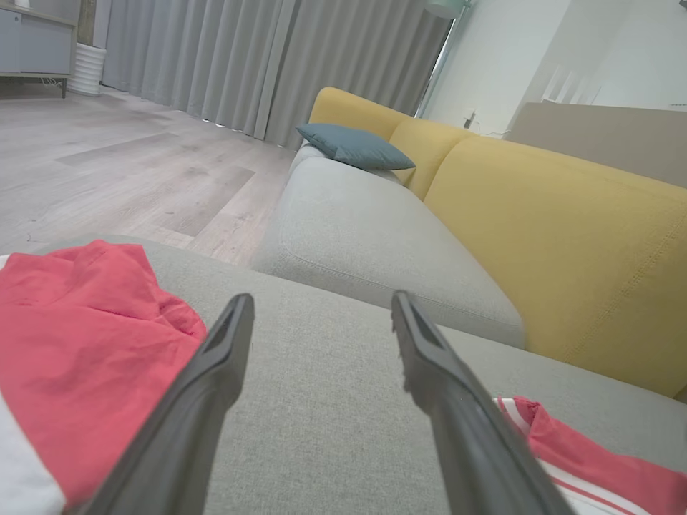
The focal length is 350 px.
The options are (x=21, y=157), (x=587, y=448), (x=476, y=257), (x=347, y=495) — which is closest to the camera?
(x=347, y=495)

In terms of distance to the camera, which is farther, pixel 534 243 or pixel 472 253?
pixel 472 253

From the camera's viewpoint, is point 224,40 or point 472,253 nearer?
point 472,253

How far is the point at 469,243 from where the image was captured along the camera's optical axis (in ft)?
3.711

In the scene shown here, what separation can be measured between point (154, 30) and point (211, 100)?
0.767 meters

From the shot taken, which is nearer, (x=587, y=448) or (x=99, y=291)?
(x=99, y=291)

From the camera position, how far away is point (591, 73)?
5.502 feet

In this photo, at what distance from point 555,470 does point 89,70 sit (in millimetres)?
3536

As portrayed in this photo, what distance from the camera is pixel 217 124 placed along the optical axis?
135.64 inches

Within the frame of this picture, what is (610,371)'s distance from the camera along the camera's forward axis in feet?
2.195

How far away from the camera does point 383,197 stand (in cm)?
115.9

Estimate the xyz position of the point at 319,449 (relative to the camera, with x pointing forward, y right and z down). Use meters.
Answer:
(0.236, -0.017, 0.134)

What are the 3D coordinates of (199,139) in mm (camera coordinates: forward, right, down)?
(2614, -1092, -893)

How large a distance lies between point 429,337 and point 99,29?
4.160 meters

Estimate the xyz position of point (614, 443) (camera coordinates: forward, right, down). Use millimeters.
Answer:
(363, 284, 195)

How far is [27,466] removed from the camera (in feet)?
0.469

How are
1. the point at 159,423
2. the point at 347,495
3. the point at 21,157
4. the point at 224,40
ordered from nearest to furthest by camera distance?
1. the point at 159,423
2. the point at 347,495
3. the point at 21,157
4. the point at 224,40

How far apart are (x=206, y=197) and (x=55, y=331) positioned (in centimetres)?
152.7

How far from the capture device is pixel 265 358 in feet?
0.975

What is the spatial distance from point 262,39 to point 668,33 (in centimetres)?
295.7

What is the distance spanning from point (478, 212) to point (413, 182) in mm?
725

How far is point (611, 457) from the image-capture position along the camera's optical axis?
0.938ft

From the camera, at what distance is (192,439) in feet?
0.195
